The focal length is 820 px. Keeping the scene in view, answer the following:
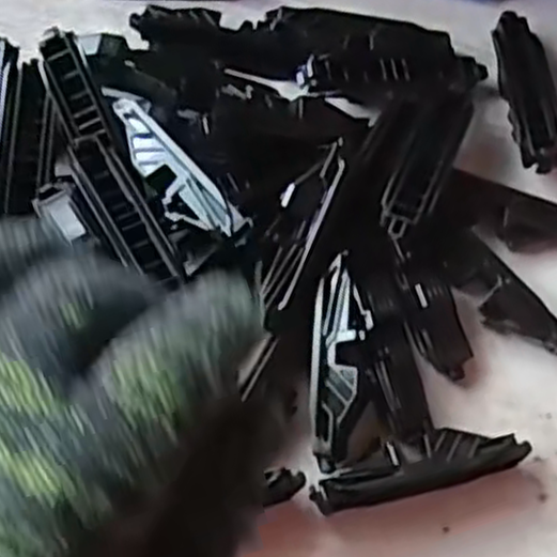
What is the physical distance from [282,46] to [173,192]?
0.096 m

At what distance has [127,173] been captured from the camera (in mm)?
318

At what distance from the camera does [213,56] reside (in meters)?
0.356

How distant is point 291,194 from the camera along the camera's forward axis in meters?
0.315

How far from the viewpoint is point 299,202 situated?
315 millimetres

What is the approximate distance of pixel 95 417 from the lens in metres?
0.183

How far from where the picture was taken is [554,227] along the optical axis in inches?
13.27

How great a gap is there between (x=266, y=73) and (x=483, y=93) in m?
0.099

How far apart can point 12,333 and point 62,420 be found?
27mm

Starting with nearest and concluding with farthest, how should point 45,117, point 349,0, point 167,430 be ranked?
1. point 167,430
2. point 45,117
3. point 349,0

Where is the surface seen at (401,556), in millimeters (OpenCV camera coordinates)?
(45, 103, 302)

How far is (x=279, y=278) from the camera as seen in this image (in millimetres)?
306

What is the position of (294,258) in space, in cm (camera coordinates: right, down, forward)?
(0.6, -0.8, 30.9)

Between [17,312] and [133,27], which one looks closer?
[17,312]

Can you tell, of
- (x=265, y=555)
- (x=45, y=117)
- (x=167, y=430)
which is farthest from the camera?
(x=45, y=117)

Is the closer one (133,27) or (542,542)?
(542,542)

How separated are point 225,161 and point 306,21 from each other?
3.21 inches

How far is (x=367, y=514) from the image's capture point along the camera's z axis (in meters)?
0.308

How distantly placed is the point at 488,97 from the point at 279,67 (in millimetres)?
95

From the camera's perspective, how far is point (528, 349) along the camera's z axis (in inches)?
13.03

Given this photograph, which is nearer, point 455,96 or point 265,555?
point 265,555

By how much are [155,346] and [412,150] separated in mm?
172

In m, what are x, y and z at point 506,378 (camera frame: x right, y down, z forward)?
(0.090, 0.040, 0.326)
